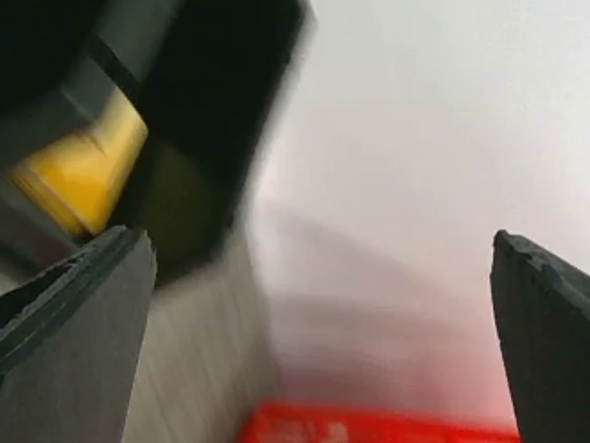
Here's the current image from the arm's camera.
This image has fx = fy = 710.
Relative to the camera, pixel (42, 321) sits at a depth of 4.0 inches.
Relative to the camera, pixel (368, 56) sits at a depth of 17.1 inches.
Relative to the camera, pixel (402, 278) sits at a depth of 21.5 inches.
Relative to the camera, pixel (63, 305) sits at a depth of 4.2 inches.
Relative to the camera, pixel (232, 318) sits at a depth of 20.8 inches.
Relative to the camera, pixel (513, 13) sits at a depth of 15.1 inches.
